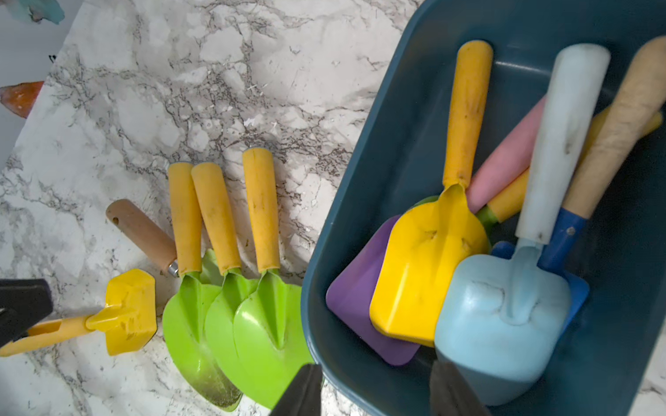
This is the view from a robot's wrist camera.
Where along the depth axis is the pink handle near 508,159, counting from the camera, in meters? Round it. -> Depth: 0.18 m.
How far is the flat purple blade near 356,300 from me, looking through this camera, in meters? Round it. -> About 0.20 m.
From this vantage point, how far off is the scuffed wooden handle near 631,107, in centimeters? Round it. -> 13 cm from the camera.
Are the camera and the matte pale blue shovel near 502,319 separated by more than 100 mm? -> yes
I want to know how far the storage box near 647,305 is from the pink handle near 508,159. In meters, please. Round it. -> Around 0.10 m, point to point.
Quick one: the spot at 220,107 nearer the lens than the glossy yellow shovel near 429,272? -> no
